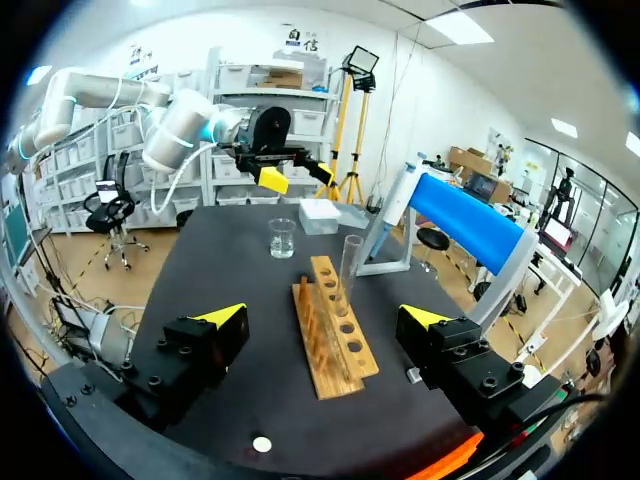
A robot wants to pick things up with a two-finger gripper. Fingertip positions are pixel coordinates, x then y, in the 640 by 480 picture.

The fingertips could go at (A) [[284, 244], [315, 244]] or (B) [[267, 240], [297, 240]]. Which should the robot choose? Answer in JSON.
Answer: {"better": "B", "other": "finger_hits_object"}

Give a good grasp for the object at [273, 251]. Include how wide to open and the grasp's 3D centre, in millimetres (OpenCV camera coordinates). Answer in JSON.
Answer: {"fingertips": [[265, 242], [300, 240]], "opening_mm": 84, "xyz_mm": [-98, 19, 494]}

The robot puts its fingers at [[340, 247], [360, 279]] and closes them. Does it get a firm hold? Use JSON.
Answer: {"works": true}

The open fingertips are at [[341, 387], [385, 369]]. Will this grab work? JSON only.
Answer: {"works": false, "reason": "off_balance"}

